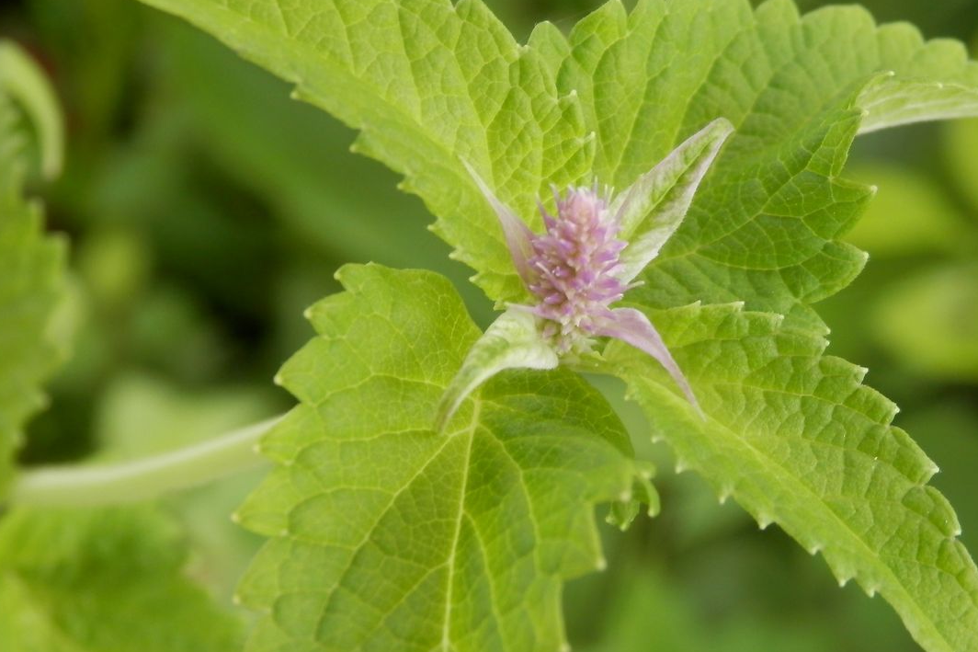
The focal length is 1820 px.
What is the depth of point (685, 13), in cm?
16.6
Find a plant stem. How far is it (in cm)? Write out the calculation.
Position in the image: (142, 474)
Edge pixels: (10, 499), (277, 420)
Size in pixels = √((277 − 10)² + (499 − 420)²) = 278 px
Physical size ≈ 2.7 cm
Depth = focal length × physical size / size in pixels = 1820 × 2.7 / 278 = 17.7 cm
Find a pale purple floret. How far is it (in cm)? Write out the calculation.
Position in the image: (586, 269)
Edge pixels: (438, 428), (725, 121)
Size in pixels = √((725 − 438)² + (428 − 121)²) = 420 px
Physical size ≈ 3.6 cm
Depth = focal length × physical size / size in pixels = 1820 × 3.6 / 420 = 15.6 cm
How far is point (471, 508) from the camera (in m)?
0.150
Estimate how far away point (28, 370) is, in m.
0.197
